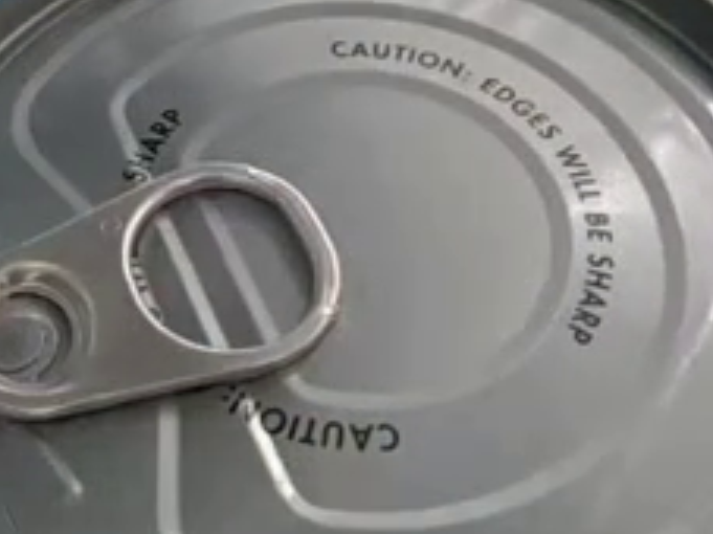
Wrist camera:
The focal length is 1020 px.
depth to the point at x=639, y=14: 10.5 cm
distance from the silver-topped tin at pixel x=365, y=306 to the point at x=369, y=384: 0.7 cm
measured distance the point at x=92, y=494 to the point at x=325, y=381: 2.0 cm
the silver-topped tin at pixel x=365, y=306 camera range: 8.6 cm
range to the point at x=325, y=381: 8.3 cm
camera-to-point at x=45, y=243 distance: 8.4 cm
